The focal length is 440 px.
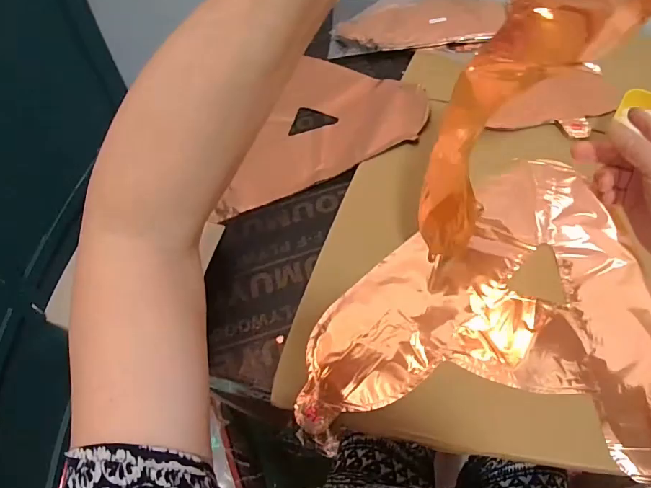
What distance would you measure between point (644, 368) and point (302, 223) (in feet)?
1.340

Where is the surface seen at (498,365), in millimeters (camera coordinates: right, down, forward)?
(157, 112, 375)

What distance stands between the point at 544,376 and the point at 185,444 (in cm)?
31.8

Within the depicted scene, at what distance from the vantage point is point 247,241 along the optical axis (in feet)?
1.717

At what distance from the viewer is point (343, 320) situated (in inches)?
17.04

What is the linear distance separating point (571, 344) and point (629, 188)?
0.162 meters

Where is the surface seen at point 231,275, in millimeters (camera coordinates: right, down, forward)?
(-109, 34, 502)

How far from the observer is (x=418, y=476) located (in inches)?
21.84

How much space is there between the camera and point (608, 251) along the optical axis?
0.411 meters

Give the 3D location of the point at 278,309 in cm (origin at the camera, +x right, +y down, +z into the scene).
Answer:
(-5.1, 6.9, 46.7)

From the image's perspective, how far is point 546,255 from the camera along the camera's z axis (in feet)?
1.404

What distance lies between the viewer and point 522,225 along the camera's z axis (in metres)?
0.452

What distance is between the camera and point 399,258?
0.460 metres

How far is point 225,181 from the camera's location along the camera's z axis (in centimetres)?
23.7

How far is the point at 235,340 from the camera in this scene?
45.9 centimetres
